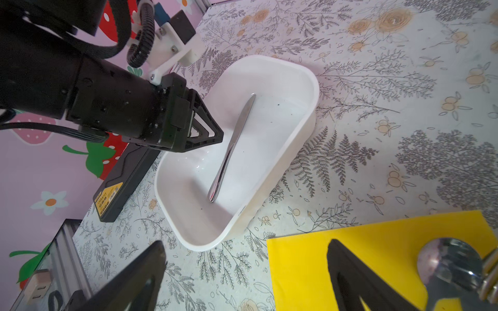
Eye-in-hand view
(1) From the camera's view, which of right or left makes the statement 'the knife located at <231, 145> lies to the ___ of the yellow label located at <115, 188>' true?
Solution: right
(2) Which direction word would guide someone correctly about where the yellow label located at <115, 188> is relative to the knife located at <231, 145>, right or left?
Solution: left
